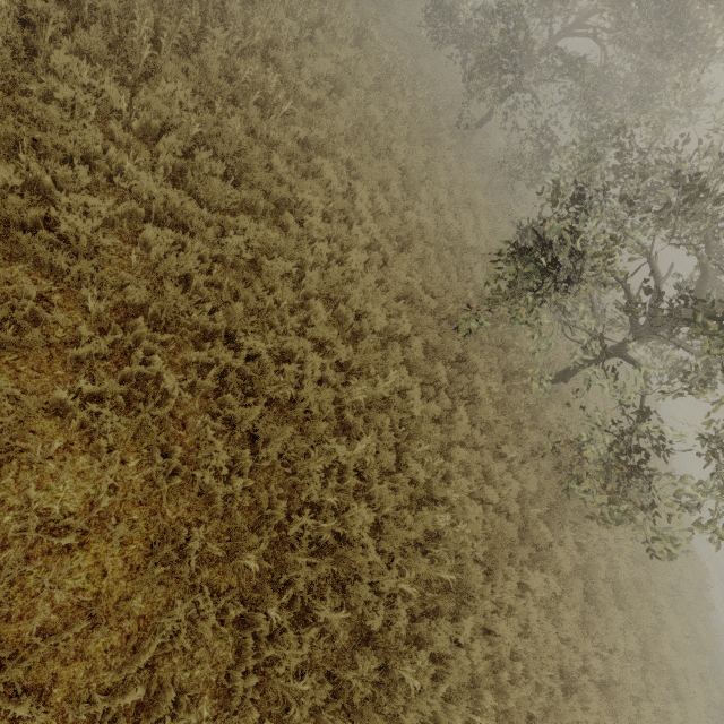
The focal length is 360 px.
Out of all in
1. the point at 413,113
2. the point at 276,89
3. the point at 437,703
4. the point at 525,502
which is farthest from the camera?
the point at 413,113

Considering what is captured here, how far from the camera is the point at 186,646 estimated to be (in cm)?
364

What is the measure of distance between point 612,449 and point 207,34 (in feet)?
38.6

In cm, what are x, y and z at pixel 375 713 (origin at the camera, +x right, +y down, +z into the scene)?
(16, 437, 451)

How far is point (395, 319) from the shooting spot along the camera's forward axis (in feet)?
26.0

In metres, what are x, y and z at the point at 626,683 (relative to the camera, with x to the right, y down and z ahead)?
(5.99, 7.30, 8.21)

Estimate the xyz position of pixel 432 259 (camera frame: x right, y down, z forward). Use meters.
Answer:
(2.01, -2.91, 10.30)

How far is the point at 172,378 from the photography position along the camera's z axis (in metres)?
4.59

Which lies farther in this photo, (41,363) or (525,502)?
(525,502)

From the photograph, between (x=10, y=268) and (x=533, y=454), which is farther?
(x=533, y=454)

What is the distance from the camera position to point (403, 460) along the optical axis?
267 inches

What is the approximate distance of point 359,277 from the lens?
7742 millimetres

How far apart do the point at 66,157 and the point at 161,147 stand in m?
1.39

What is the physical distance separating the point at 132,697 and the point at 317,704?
6.82ft

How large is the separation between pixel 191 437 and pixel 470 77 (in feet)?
52.1

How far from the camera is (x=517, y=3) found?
1340cm

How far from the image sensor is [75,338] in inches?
172

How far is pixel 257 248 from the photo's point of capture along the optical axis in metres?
6.71

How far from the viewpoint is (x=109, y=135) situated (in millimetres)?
5684

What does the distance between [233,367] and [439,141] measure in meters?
14.1

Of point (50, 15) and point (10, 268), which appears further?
point (50, 15)

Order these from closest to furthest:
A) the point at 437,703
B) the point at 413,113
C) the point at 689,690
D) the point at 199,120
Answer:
the point at 437,703, the point at 199,120, the point at 689,690, the point at 413,113

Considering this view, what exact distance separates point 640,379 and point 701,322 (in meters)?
1.63
